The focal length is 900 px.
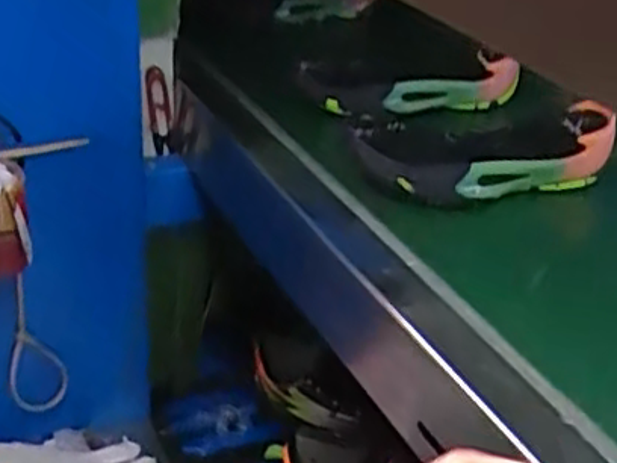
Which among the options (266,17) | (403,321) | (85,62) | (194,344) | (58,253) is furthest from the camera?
(194,344)

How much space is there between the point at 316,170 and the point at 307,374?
1.086ft

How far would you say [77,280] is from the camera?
89.2 centimetres

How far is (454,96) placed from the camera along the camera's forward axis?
0.862 metres

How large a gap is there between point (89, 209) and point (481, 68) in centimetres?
40.0

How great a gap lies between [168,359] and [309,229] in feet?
1.573

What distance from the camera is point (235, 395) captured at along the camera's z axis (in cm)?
108.7

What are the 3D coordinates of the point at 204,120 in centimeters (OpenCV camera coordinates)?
(-9.9, -10.6, 86.4)

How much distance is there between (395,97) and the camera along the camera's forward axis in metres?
0.825

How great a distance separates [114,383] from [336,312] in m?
0.409

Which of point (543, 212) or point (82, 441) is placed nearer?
point (543, 212)

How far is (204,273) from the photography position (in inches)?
41.23

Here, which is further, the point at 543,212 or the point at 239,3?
the point at 239,3

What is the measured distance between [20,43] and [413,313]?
0.428 m

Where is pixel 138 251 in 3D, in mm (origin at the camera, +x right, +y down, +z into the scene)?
(-172, 21, 914)

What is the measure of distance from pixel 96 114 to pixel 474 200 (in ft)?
1.151

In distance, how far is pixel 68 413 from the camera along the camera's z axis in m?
0.954

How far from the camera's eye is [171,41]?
87.9 centimetres

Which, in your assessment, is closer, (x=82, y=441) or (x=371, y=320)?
(x=371, y=320)

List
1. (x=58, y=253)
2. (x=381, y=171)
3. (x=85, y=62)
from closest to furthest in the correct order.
(x=381, y=171) → (x=85, y=62) → (x=58, y=253)

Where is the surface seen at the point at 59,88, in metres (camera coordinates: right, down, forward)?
(-0.217, -0.124, 0.792)

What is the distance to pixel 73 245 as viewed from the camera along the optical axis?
0.875 meters

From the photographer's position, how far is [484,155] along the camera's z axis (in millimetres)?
684
